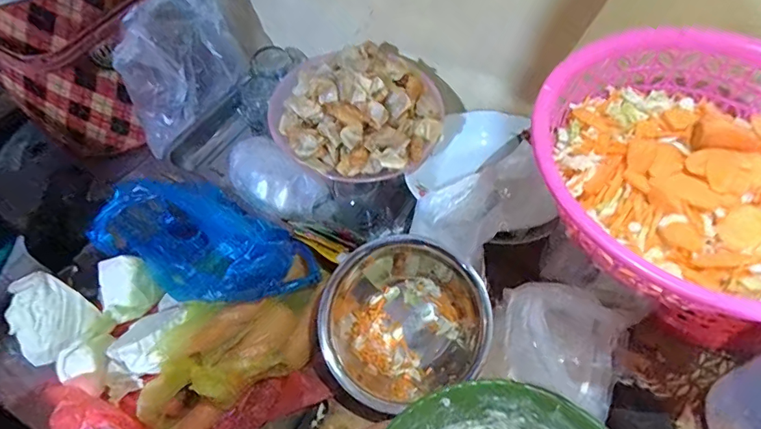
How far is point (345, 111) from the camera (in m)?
0.546
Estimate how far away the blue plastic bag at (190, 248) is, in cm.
56.7
